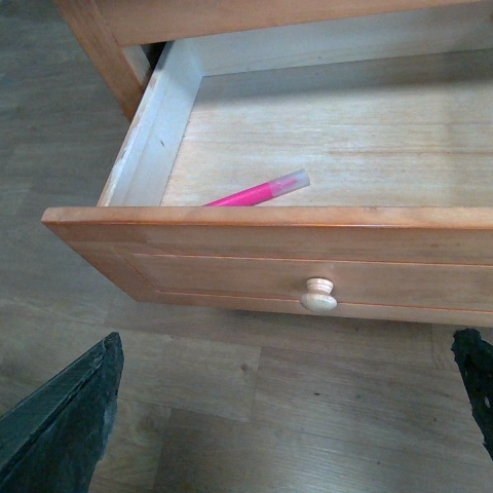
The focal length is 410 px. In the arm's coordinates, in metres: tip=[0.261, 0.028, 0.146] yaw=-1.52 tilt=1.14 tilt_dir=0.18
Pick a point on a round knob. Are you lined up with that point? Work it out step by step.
Round knob: pixel (317, 300)
Where the gripper would land if lowered straight down: (357, 490)
Error right in the image ≈ -0.002 m
Error up in the image ≈ 0.088 m
Image right, in the arm's axes = (cos(yaw), sin(yaw)) = (cos(-1.52), sin(-1.52)) = (0.051, -0.999)
Image up, in the arm's axes = (-sin(yaw), cos(yaw)) = (0.999, 0.051)
Move = error right × image right + error up × image up = -0.002 × (0.051, -0.999) + 0.088 × (0.999, 0.051) = (0.088, 0.006) m
New position = tip + move = (0.261, 0.028) + (0.088, 0.006) = (0.349, 0.034) m
Length of the move = √(0.088² + 0.006²) = 0.088 m
Lined up (within 0.02 m)? 0.088 ≥ 0.02, so no
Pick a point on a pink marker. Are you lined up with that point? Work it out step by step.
Pink marker: pixel (254, 195)
Where the gripper would land if lowered straight down: (357, 490)
Error right in the image ≈ -0.050 m
Error up in the image ≈ 0.210 m
Image right, in the arm's axes = (cos(yaw), sin(yaw)) = (cos(-1.52), sin(-1.52)) = (0.051, -0.999)
Image up, in the arm's axes = (-sin(yaw), cos(yaw)) = (0.999, 0.051)
Move = error right × image right + error up × image up = -0.050 × (0.051, -0.999) + 0.210 × (0.999, 0.051) = (0.207, 0.061) m
New position = tip + move = (0.261, 0.028) + (0.207, 0.061) = (0.468, 0.089) m
Length of the move = √(0.207² + 0.061²) = 0.216 m
Lined up (within 0.02 m)? 0.216 ≥ 0.02, so no
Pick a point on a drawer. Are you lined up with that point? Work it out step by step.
Drawer: pixel (427, 120)
Where the gripper would land if lowered straight down: (357, 490)
Error right in the image ≈ 0.113 m
Error up in the image ≈ 0.279 m
Image right, in the arm's axes = (cos(yaw), sin(yaw)) = (cos(-1.52), sin(-1.52)) = (0.051, -0.999)
Image up, in the arm's axes = (-sin(yaw), cos(yaw)) = (0.999, 0.051)
Move = error right × image right + error up × image up = 0.113 × (0.051, -0.999) + 0.279 × (0.999, 0.051) = (0.284, -0.099) m
New position = tip + move = (0.261, 0.028) + (0.284, -0.099) = (0.545, -0.071) m
Length of the move = √(0.284² + (-0.099)²) = 0.301 m
Lined up (within 0.02 m)? 0.301 ≥ 0.02, so no
